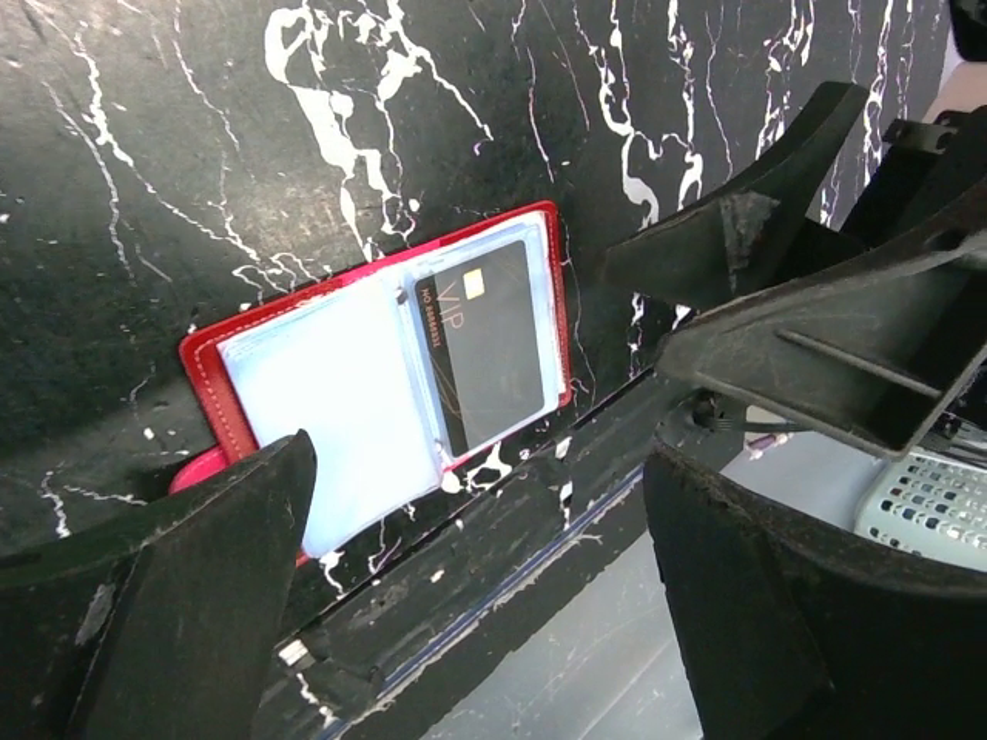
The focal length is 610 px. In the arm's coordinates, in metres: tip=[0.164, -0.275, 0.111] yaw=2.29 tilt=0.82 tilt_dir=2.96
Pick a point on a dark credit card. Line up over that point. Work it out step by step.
Dark credit card: at (474, 304)
Spot straight below the gripper: (319, 354)
Gap right in the image ≈ 0.066 m
Gap up in the image ≈ 0.006 m
Image right, in the arm's axes = (cos(yaw), sin(yaw)) = (cos(2.29), sin(2.29)) = (-0.659, 0.752)
Image up, in the arm's axes = (-sin(yaw), cos(yaw)) = (-0.752, -0.659)
Move = gap right × image right + gap up × image up = 0.066 × (-0.659, 0.752) + 0.006 × (-0.752, -0.659) = (-0.048, 0.046) m
Goal = tip + move = (0.164, -0.275) + (-0.048, 0.046) = (0.116, -0.229) m
Distance to move = √((-0.048)² + 0.046²) = 0.066 m
Lined up to begin with (within 0.02 m)? 0.066 ≥ 0.02, so no
